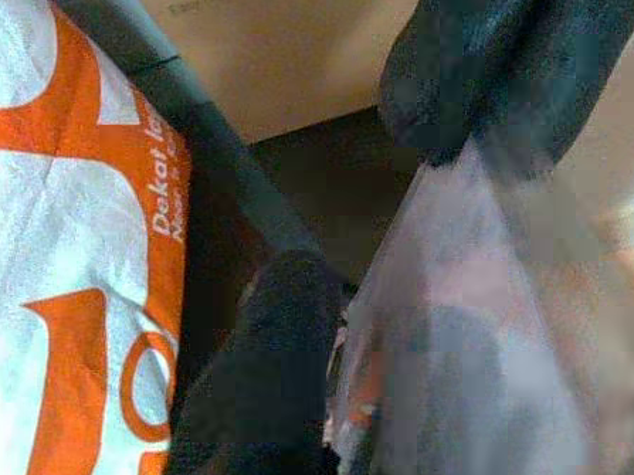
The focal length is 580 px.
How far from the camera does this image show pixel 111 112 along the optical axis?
305 mm

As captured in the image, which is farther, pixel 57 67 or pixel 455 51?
pixel 57 67

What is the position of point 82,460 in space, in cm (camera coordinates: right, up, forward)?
(-10.0, -9.5, 24.9)

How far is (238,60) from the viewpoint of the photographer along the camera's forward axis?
0.364 m

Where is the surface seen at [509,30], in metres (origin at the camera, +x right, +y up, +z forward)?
(0.025, 0.027, 0.075)

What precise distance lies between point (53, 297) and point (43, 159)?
61 millimetres

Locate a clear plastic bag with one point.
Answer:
(511, 367)

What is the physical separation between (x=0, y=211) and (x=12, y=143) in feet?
0.100

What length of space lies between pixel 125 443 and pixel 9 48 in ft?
0.599

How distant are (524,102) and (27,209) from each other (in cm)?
22.2

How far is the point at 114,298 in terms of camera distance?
275 millimetres

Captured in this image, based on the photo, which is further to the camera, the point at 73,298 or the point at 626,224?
the point at 626,224

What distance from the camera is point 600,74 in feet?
0.271

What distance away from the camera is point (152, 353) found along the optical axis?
292 mm

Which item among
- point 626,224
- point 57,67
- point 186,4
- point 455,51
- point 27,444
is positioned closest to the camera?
point 455,51

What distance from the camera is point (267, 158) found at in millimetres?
416

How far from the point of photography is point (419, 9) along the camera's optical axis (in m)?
0.083

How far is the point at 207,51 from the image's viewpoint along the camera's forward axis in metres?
0.358
